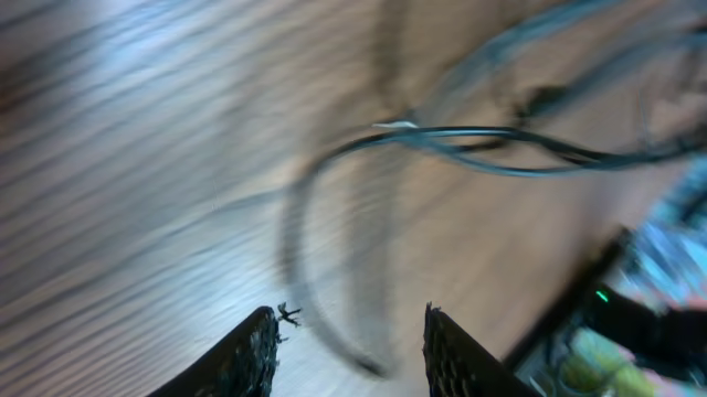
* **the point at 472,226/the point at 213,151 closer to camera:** The point at 213,151.
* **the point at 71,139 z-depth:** 0.11 m.
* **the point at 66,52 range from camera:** 0.10 m.
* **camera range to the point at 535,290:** 0.41 m.
